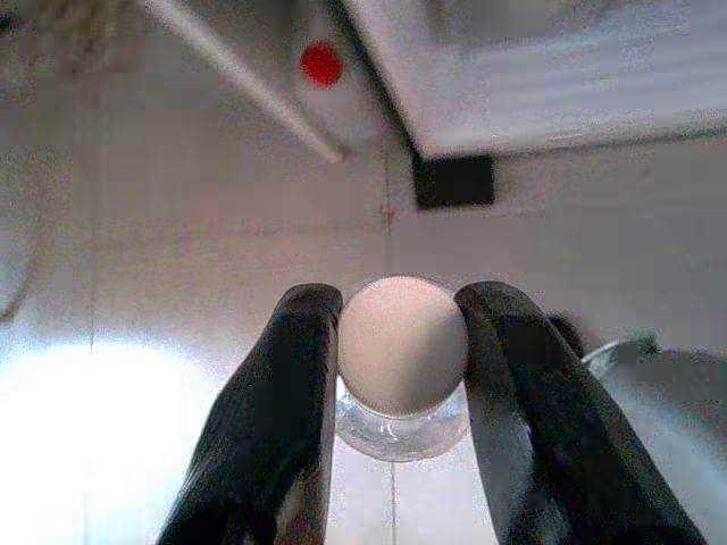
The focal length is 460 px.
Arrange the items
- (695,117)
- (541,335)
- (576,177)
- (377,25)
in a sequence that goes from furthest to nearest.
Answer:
(576,177) → (695,117) → (377,25) → (541,335)

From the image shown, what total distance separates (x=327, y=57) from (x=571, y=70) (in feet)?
0.99

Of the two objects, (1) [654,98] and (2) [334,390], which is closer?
(2) [334,390]

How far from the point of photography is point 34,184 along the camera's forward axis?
93.8cm

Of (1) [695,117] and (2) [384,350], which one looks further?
(1) [695,117]

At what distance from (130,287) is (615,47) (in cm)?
84.5

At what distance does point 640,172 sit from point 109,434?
96.6 cm

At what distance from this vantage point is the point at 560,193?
24.80 inches

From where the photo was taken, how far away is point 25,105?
3.129ft

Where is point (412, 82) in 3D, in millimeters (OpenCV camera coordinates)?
(49, -201, 484)

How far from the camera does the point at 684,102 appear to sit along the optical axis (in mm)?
525

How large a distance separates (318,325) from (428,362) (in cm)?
2.2

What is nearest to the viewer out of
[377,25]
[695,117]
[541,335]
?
[541,335]

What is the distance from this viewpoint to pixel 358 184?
716 mm

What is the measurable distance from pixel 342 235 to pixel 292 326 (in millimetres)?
645

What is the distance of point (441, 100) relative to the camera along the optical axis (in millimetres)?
586

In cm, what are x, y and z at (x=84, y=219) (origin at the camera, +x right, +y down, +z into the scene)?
(-54.7, -10.5, 89.5)

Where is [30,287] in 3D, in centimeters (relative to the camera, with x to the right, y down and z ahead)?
(-67.5, 2.9, 92.5)

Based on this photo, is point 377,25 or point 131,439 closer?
point 377,25

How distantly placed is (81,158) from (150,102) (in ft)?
0.61

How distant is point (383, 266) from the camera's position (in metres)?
0.70

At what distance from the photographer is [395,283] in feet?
0.31

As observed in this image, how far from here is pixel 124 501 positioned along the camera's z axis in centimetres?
82.8
